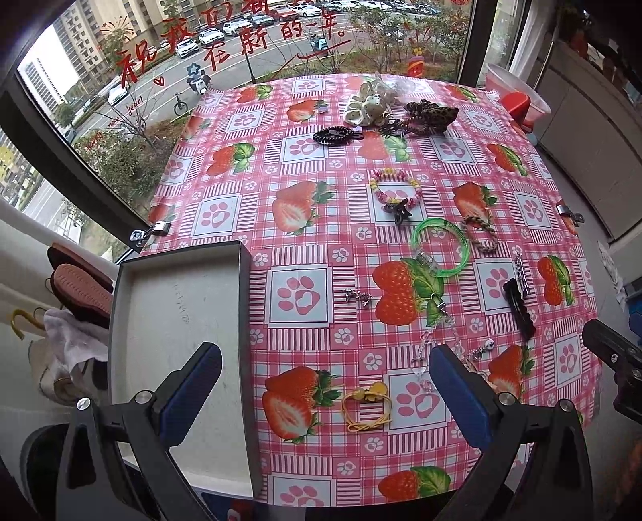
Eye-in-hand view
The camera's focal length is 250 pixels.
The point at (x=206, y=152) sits 39.1 centimeters from the camera.
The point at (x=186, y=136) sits 40.1 centimeters from the camera.
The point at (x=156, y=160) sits 157.3 centimeters from the camera.
